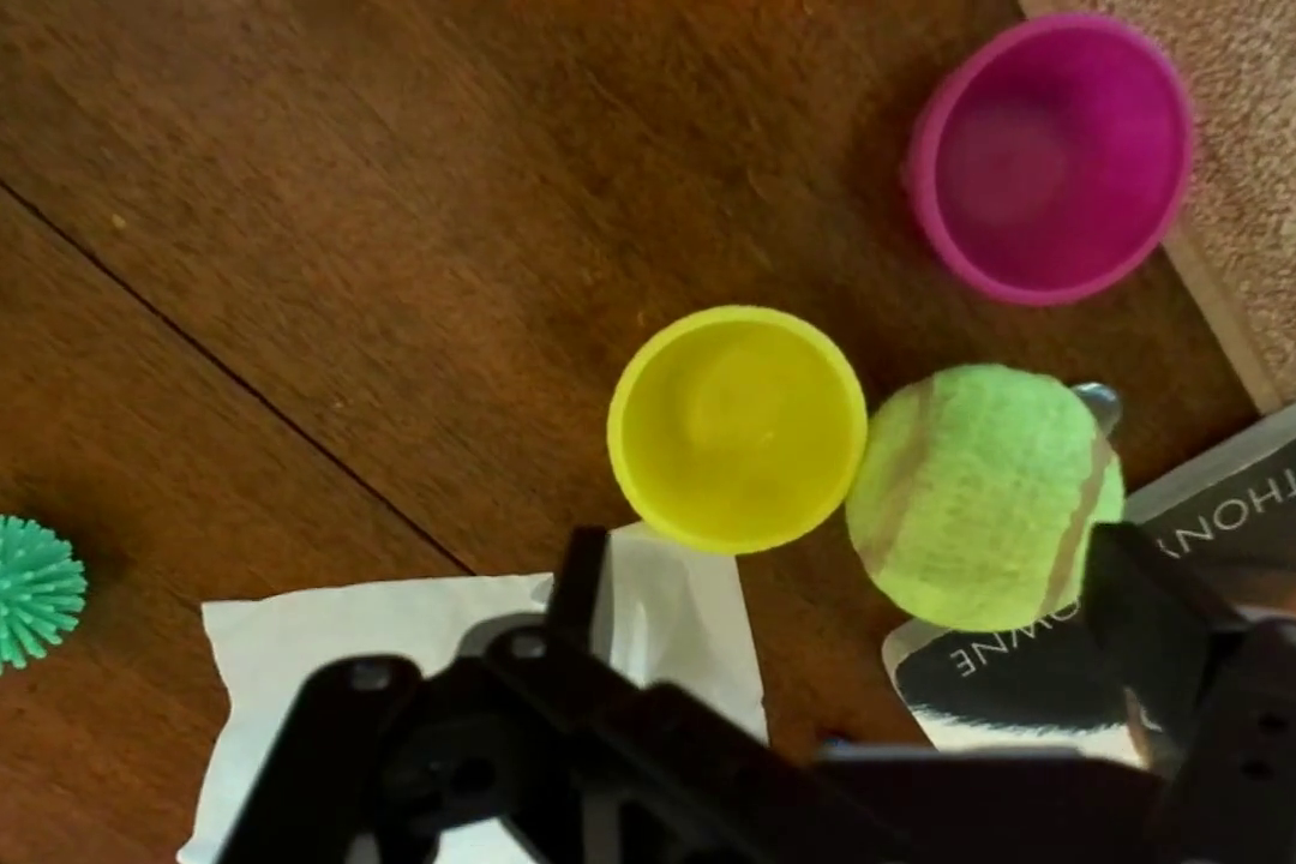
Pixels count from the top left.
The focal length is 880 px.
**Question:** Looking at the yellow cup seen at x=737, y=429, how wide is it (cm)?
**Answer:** 5.9 centimetres

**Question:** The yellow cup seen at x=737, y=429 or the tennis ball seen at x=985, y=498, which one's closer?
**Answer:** the tennis ball

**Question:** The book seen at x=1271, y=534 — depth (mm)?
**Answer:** 241 millimetres

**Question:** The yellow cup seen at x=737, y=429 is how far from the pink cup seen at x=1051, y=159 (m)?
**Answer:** 0.102 metres

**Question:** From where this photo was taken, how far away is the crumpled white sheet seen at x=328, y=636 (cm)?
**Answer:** 24.7 centimetres

